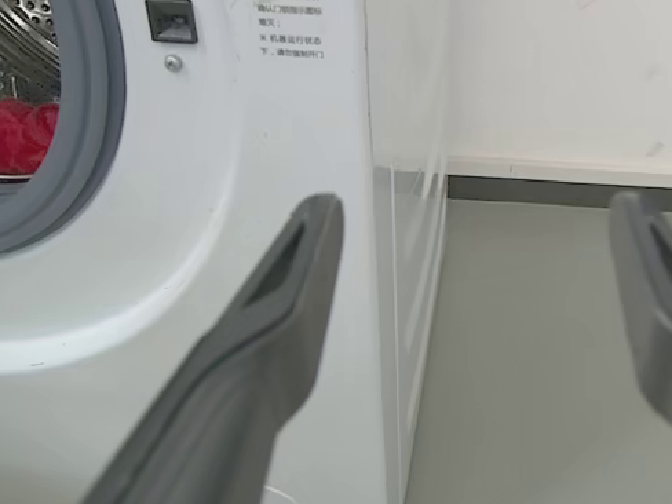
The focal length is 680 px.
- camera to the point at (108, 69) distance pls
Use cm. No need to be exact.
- Roughly 37 centimetres from the viewpoint.
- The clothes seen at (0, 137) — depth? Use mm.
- Approximately 618 millimetres.
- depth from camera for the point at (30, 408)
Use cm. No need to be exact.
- Roughly 54 centimetres from the viewpoint.
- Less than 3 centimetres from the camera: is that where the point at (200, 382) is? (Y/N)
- N
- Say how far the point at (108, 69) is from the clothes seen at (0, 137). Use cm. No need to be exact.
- I'd say 29 centimetres.
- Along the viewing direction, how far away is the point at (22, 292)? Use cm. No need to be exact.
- Looks like 49 centimetres.
